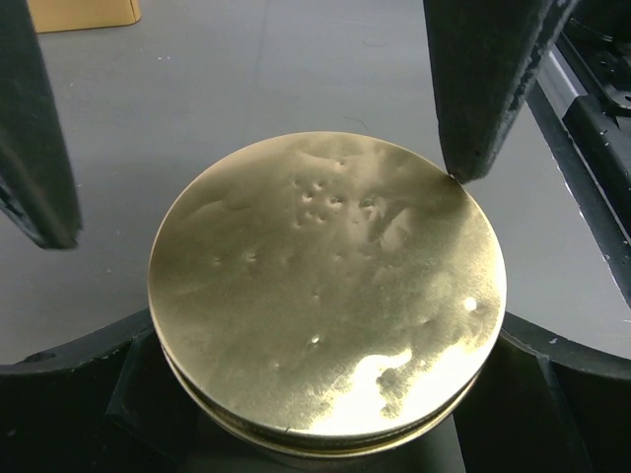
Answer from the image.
distance from camera to pixel x=226, y=369 in centimeters?
Answer: 7.3
Can you measure pixel x=554, y=435 to pixel x=226, y=369 in centimeters?
Answer: 6.1
Depth estimate for pixel x=265, y=270, please. I need it in centimeters.
Answer: 8.5
I need to know which is nearer the camera, pixel x=111, y=159 or pixel x=554, y=435.
Answer: pixel x=554, y=435
